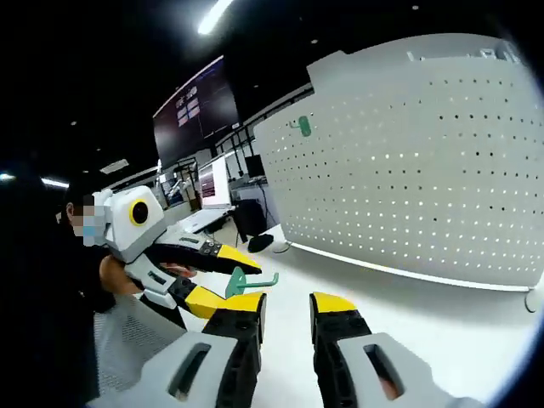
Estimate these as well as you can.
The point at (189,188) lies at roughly 400cm from the camera.
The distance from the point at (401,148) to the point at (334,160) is 13cm.
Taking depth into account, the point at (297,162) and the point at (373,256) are 26cm apart.
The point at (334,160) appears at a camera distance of 32cm.
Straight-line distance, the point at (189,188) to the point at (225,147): 237cm.
